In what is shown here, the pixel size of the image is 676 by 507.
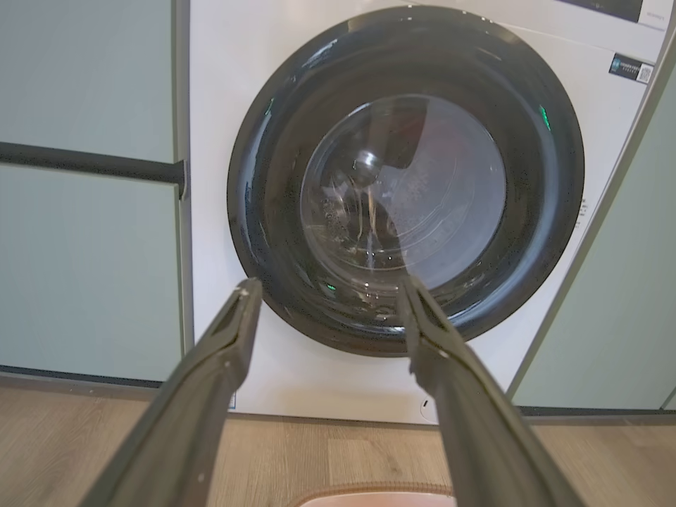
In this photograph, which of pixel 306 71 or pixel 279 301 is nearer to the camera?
pixel 306 71

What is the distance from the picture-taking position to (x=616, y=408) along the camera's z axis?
77.3 cm

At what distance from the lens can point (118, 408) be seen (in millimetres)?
679

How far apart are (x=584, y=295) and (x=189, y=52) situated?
0.728 m

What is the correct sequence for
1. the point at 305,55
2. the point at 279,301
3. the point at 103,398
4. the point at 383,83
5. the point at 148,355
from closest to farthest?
the point at 305,55 < the point at 383,83 < the point at 279,301 < the point at 148,355 < the point at 103,398

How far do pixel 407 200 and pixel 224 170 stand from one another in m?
0.265

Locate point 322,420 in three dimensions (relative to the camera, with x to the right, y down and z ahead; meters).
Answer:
(-0.031, 0.345, 0.719)

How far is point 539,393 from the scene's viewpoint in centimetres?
72.2

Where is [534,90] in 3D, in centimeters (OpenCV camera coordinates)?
(24.6, -20.5, 42.1)

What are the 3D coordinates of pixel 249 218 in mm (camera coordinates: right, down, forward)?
(-120, -47, 468)

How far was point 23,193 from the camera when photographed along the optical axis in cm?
46.8

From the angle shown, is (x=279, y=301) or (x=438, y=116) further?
(x=279, y=301)

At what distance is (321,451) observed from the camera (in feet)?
2.174

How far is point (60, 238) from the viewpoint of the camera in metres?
0.502

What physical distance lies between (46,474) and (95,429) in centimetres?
9.6

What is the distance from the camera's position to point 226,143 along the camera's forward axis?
44.4 cm

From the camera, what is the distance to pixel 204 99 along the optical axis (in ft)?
1.384

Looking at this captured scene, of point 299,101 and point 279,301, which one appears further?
point 279,301

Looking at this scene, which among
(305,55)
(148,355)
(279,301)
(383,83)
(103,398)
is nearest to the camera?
(305,55)

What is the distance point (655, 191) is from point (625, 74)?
0.686 ft

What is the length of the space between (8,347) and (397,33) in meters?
0.803

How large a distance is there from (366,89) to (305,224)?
202mm

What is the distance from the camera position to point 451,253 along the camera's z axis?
0.548m
